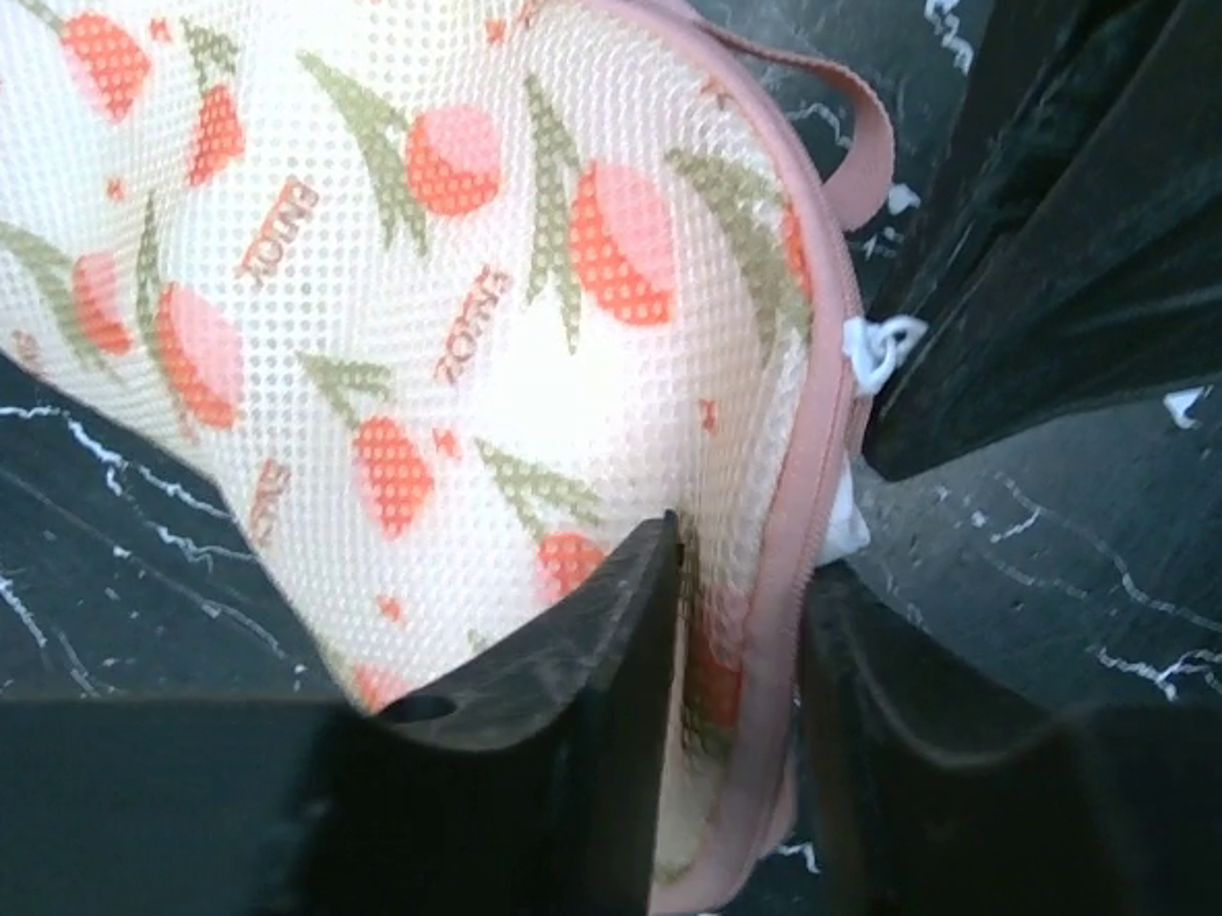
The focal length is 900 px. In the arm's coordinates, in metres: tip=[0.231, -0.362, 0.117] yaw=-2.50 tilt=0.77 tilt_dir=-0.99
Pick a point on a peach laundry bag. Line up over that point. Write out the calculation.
Peach laundry bag: pixel (373, 197)
Where the gripper would land: (731, 544)
Gap right in the image ≈ -0.067 m
Gap up in the image ≈ 0.061 m
Image right, in the arm's axes = (cos(yaw), sin(yaw)) = (cos(-2.50), sin(-2.50)) = (-0.801, -0.598)
Image up, in the arm's axes = (-sin(yaw), cos(yaw)) = (0.598, -0.801)
Move = gap right × image right + gap up × image up = -0.067 × (-0.801, -0.598) + 0.061 × (0.598, -0.801) = (0.090, -0.009) m
New position = tip + move = (0.231, -0.362) + (0.090, -0.009) = (0.321, -0.371) m
Length of the move = √(0.090² + (-0.009)²) = 0.090 m
Already lined up (within 0.02 m)? 0.090 ≥ 0.02, so no
